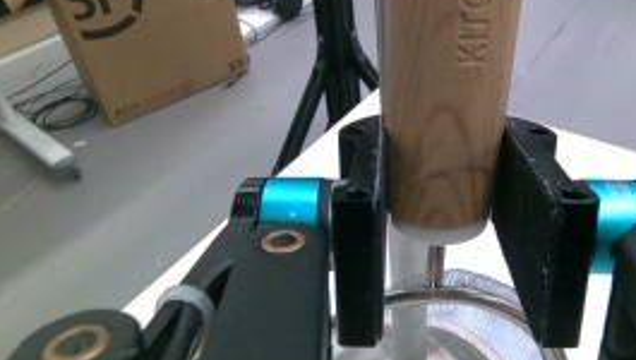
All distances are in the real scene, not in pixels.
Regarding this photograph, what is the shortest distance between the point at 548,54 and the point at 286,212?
218.2 cm

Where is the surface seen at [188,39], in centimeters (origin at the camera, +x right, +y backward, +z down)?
(-43.8, -182.8, -48.3)

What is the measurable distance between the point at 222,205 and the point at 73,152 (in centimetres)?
58.8

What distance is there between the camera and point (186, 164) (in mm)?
1653

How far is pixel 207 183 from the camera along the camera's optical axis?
1571 mm

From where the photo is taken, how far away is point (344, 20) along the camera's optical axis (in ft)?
4.459

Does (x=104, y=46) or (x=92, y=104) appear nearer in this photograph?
(x=104, y=46)

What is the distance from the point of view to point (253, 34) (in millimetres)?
2233

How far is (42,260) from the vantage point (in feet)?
4.639

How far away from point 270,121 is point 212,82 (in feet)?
1.120

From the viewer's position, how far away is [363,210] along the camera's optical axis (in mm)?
77

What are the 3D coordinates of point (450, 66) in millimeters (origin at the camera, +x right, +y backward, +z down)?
(22, -86, -19)

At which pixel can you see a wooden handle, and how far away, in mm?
[459,30], 82 mm

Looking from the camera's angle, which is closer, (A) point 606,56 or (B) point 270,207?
(B) point 270,207

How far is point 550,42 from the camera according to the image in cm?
206.2

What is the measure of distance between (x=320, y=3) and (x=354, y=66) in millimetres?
188

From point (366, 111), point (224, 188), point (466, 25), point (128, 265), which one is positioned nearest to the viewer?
point (466, 25)

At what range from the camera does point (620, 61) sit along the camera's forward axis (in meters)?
1.884
